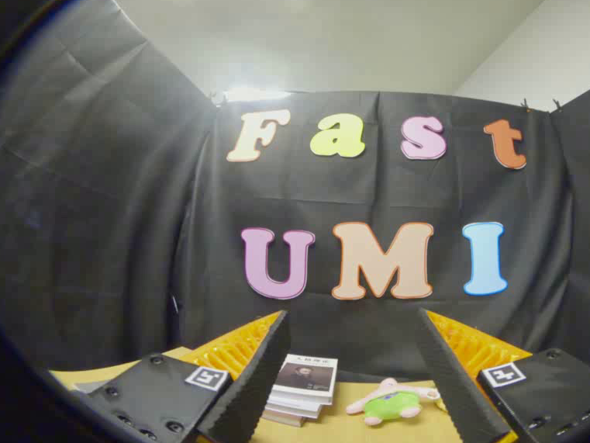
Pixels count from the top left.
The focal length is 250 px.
Q1. Give a pixel on the small plush toy, and its distance along the optical axis in cm.
A1. (392, 402), 40.7 cm

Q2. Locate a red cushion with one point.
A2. I'd need a view that shows the red cushion, and this one doesn't.

Q3. Give the depth of the spot at pixel (540, 306) relative to the camera.
A3. approx. 56.5 cm

